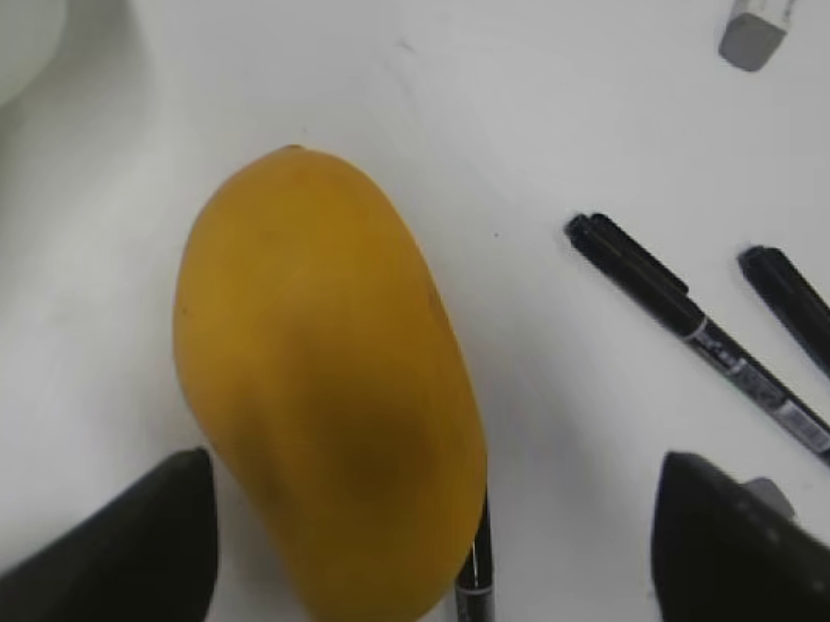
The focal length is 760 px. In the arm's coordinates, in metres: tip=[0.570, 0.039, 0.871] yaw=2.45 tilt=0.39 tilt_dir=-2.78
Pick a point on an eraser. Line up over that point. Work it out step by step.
Eraser: pixel (759, 27)
Going straight down, the gripper lands at: (393, 451)
Error right in the image: about 0.121 m
Error up in the image: about 0.112 m
Image right, in the arm's axes = (cos(yaw), sin(yaw)) = (cos(2.45), sin(2.45)) = (-0.770, 0.638)
Image up, in the arm's axes = (-sin(yaw), cos(yaw)) = (-0.638, -0.770)
Move = error right * image right + error up * image up = 0.121 * (-0.770, 0.638) + 0.112 * (-0.638, -0.770) = (-0.165, -0.009) m
Goal = tip + move = (0.570, 0.039) + (-0.165, -0.009) = (0.405, 0.030) m
Distance to move = sqrt((-0.165)^2 + (-0.009)^2) = 0.165 m
Lined up already (within 0.02 m)? 0.165 >= 0.02, so no
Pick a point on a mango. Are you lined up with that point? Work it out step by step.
Mango: pixel (325, 376)
Going straight down, the gripper lands at: (393, 451)
Error right in the image: about -0.014 m
Error up in the image: about 0.016 m
Image right, in the arm's axes = (cos(yaw), sin(yaw)) = (cos(2.45), sin(2.45)) = (-0.770, 0.638)
Image up, in the arm's axes = (-sin(yaw), cos(yaw)) = (-0.638, -0.770)
Move = error right * image right + error up * image up = -0.014 * (-0.770, 0.638) + 0.016 * (-0.638, -0.770) = (0.001, -0.021) m
Goal = tip + move = (0.570, 0.039) + (0.001, -0.021) = (0.571, 0.018) m
Distance to move = sqrt(0.001^2 + (-0.021)^2) = 0.021 m
Lined up (within 0.02 m)? 0.021 >= 0.02, so no
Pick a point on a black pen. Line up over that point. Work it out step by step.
Black pen: pixel (599, 241)
Going straight down, the gripper lands at: (393, 451)
Error right in the image: about 0.070 m
Error up in the image: about 0.046 m
Image right, in the arm's axes = (cos(yaw), sin(yaw)) = (cos(2.45), sin(2.45)) = (-0.770, 0.638)
Image up, in the arm's axes = (-sin(yaw), cos(yaw)) = (-0.638, -0.770)
Move = error right * image right + error up * image up = 0.070 * (-0.770, 0.638) + 0.046 * (-0.638, -0.770) = (-0.083, 0.009) m
Goal = tip + move = (0.570, 0.039) + (-0.083, 0.009) = (0.487, 0.048) m
Distance to move = sqrt((-0.083)^2 + 0.009^2) = 0.083 m
Lined up already (within 0.02 m)? 0.083 >= 0.02, so no
